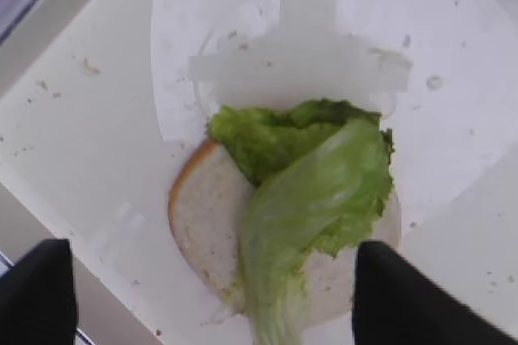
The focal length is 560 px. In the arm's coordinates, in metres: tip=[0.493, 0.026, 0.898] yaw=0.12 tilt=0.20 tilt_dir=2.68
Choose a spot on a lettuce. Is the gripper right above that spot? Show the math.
Lettuce: at (316, 194)
Where the gripper would land: (257, 150)
Gap right in the picture ≈ 0.022 m
Gap up in the picture ≈ -0.008 m
Picture right, in the arm's axes = (cos(yaw), sin(yaw)) = (cos(0.12), sin(0.12)) = (0.993, 0.120)
Picture up, in the arm's axes = (-sin(yaw), cos(yaw)) = (-0.120, 0.993)
Move = gap right × picture right + gap up × picture up = 0.022 × (0.993, 0.120) + (-0.008) × (-0.120, 0.993) = (0.023, -0.005) m
New position = tip + move = (0.493, 0.026) + (0.023, -0.005) = (0.516, 0.021) m
Length of the move = √(0.023² + (-0.005)²) = 0.024 m
Lined up (within 0.02 m)? 0.024 ≥ 0.02, so no
